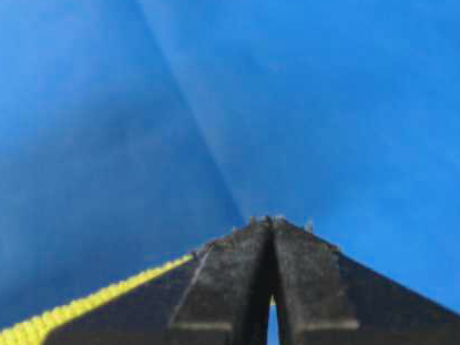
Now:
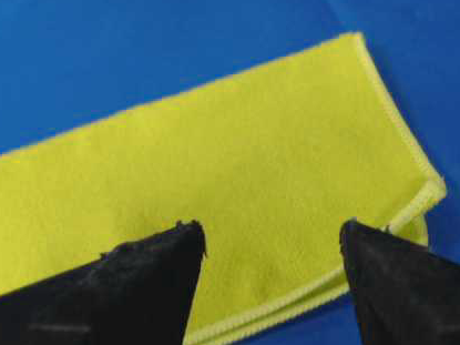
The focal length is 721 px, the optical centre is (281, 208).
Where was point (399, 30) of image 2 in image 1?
[227, 70]
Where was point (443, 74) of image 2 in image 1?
[275, 133]
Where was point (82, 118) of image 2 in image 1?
out of view
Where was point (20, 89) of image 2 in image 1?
out of view
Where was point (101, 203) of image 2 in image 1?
out of view
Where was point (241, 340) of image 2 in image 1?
out of view
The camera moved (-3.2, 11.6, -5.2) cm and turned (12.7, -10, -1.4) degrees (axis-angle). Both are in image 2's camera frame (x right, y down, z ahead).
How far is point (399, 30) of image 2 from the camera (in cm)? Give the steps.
Match in image 1: (227, 70)
Lens distortion: small
Corrected for the turn = (227, 70) rotated by (-12.7, 10, 1.4) degrees = (355, 232)
Parallax in y = 232 - 30 = 202 px
Pixels from centre = 232 - 208 = 24 px
Depth = (focal length · move down - pixels from centre · move ahead) / parallax = (721 · 11.6 - 24 · (-5.2)) / 202 = (8363.6 - (-124.8)) / 202 = 8488.4 / 202 = 42.0 cm
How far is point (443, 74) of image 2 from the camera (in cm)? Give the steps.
Match in image 1: (275, 133)
Lens distortion: small
Corrected for the turn = (275, 133) rotated by (-12.7, 10, 1.4) degrees = (402, 295)
Parallax in y = 295 - 74 = 221 px
Pixels from centre = 295 - 208 = 87 px
Depth = (focal length · move down - pixels from centre · move ahead) / parallax = (721 · 11.6 - 87 · (-5.2)) / 221 = (8363.6 - (-452.4)) / 221 = 8816 / 221 = 39.9 cm
